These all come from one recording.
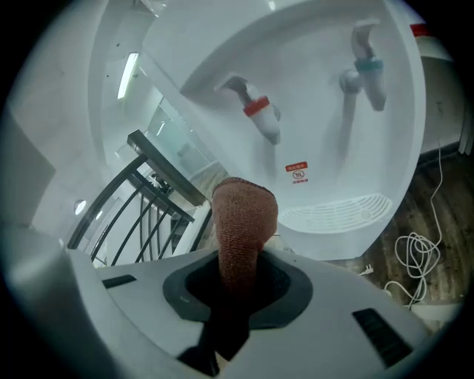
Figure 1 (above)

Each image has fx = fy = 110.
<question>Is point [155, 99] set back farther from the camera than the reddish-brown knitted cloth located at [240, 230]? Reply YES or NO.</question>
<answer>YES.</answer>
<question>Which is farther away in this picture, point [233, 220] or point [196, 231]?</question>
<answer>Point [196, 231].</answer>
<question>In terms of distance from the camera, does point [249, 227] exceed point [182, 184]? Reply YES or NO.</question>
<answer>NO.</answer>
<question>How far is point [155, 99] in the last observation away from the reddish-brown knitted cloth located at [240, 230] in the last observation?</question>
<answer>Approximately 153 inches.</answer>
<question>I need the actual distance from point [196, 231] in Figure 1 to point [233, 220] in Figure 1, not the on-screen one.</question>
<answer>Approximately 46 inches.</answer>
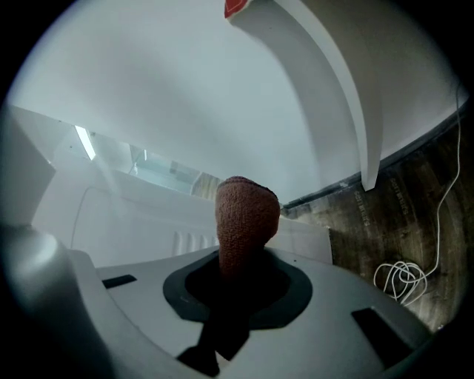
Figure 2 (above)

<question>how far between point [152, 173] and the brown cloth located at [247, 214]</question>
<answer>Approximately 176 inches.</answer>
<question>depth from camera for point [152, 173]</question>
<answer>Approximately 130 inches.</answer>
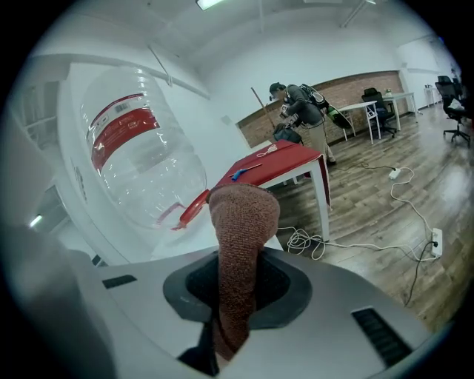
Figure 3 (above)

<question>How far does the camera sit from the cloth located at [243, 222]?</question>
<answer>Approximately 3 inches.</answer>
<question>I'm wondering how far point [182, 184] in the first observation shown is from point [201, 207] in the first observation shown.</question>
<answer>Approximately 15 inches.</answer>
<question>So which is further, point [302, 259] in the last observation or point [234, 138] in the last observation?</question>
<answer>Point [234, 138] in the last observation.</answer>
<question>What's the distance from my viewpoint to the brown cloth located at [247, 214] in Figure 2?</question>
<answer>Approximately 3 inches.</answer>
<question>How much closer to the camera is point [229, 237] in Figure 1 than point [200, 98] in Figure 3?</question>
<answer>58 inches.</answer>
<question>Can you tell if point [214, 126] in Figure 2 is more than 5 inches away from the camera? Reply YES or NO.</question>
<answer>YES.</answer>
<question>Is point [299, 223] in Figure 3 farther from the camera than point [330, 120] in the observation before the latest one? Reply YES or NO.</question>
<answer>YES.</answer>
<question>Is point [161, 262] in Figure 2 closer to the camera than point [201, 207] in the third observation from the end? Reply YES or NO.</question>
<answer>YES.</answer>
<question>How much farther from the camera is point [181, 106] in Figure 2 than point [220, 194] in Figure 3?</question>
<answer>4 inches.</answer>
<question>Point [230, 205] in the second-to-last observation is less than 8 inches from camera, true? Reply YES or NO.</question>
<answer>YES.</answer>
